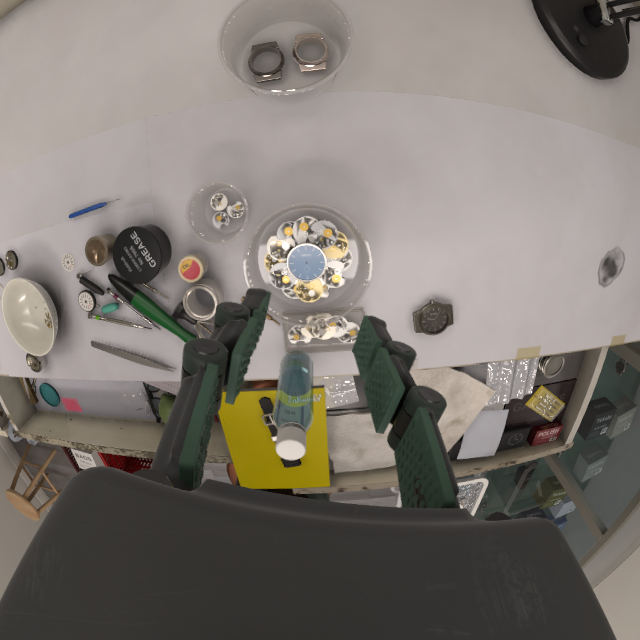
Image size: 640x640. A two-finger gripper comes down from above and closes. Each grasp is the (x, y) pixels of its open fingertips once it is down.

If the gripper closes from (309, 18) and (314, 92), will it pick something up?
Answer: Yes

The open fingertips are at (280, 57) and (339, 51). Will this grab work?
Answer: No

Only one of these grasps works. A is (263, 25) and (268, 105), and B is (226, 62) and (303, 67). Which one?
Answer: A

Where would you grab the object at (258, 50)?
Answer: [[261, 31], [274, 98]]

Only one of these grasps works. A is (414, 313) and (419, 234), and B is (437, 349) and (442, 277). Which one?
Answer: B

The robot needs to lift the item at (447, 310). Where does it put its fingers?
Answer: [[408, 292], [452, 341]]

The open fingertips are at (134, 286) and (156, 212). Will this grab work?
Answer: Yes

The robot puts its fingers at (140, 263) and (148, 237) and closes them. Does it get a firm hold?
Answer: No

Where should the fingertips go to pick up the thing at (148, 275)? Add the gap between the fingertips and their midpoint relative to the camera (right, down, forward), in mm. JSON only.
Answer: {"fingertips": [[133, 215], [160, 285]], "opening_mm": 81, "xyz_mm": [-180, -72, 306]}

